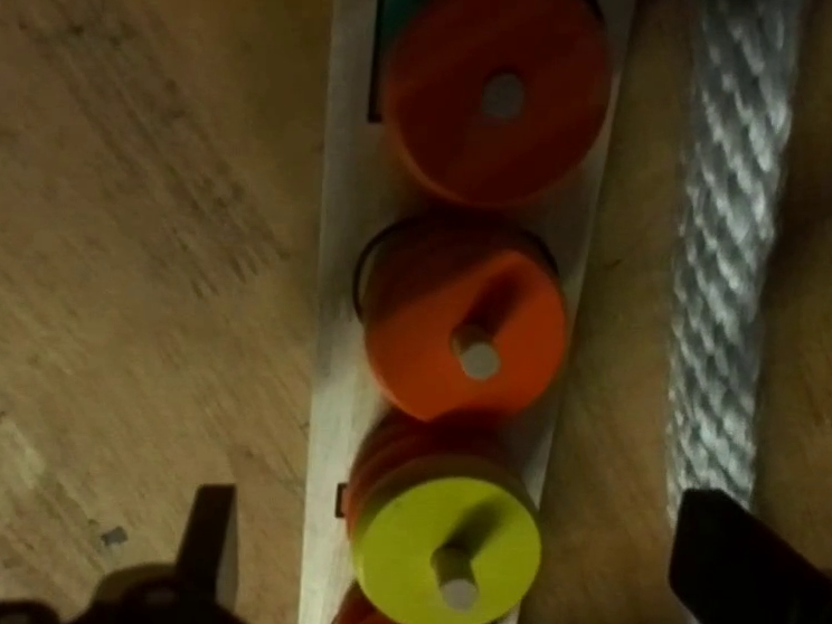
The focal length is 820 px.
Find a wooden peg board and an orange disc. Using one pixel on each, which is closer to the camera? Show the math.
Wooden peg board: pixel (369, 197), depth ~ 15.8 cm
Orange disc: pixel (498, 63), depth ~ 12.9 cm
Comparison: 12.9 < 15.8
Closer: orange disc
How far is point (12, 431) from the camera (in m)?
0.19
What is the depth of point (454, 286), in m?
0.14
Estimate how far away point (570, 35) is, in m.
0.13
